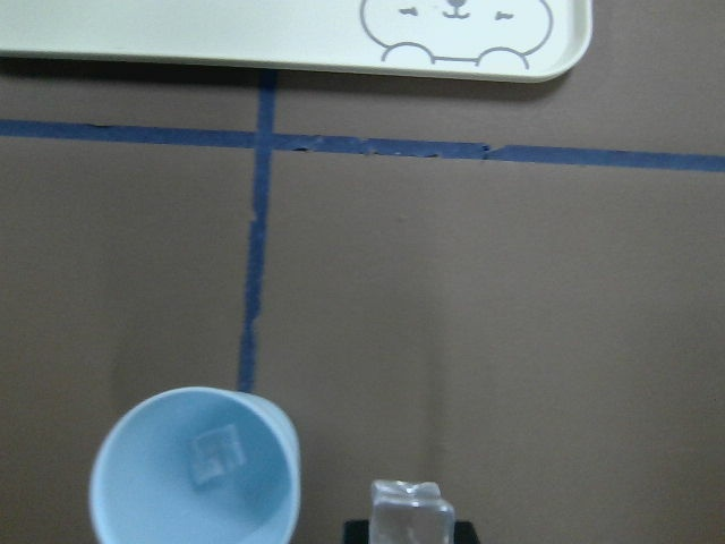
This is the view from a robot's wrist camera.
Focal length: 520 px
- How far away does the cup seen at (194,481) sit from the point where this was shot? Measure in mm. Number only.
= 259
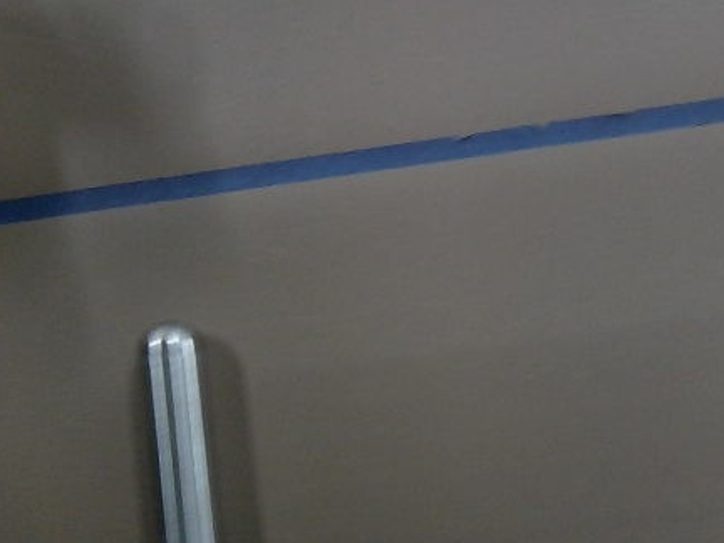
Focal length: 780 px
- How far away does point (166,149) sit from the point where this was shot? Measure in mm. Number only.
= 324
